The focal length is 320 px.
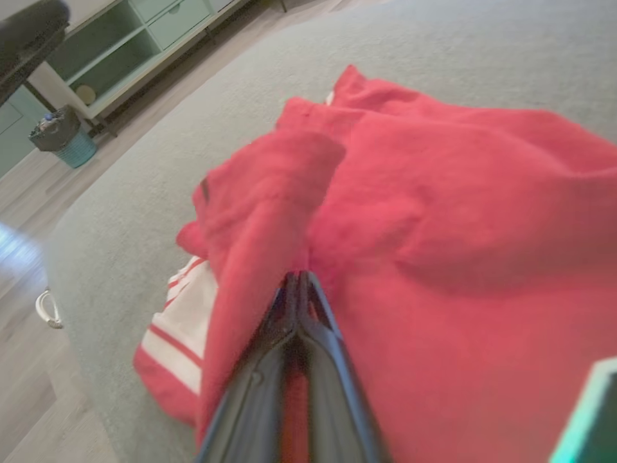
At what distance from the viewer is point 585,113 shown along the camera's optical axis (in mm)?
141

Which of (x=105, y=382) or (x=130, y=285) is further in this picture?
(x=130, y=285)

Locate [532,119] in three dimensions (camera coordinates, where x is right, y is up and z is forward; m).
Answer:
(0.082, 0.041, 0.121)

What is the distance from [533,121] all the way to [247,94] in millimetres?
294

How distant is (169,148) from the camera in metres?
0.356

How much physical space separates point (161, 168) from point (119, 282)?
5.36 inches

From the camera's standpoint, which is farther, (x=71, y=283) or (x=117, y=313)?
(x=71, y=283)

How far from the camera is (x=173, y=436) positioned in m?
0.146

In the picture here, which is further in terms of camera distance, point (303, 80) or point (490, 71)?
point (303, 80)

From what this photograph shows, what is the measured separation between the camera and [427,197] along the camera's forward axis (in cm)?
10.8

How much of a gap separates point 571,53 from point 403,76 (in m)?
0.091

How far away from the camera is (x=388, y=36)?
290mm

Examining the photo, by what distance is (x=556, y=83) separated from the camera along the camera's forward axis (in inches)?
6.32

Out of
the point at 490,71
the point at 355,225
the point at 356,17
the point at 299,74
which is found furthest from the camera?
the point at 356,17

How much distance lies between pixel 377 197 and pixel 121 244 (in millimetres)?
248

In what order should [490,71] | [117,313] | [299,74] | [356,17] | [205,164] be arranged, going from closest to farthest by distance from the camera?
[490,71] → [117,313] → [205,164] → [299,74] → [356,17]

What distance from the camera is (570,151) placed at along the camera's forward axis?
0.111 meters

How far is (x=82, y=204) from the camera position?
0.393m

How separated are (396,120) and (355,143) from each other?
0.70 inches

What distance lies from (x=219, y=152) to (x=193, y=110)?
0.170m

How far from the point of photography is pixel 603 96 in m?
0.144

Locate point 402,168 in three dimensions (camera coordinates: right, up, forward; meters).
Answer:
(0.034, 0.023, 0.118)

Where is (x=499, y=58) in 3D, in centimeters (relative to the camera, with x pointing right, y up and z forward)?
(11.1, 10.0, 19.4)
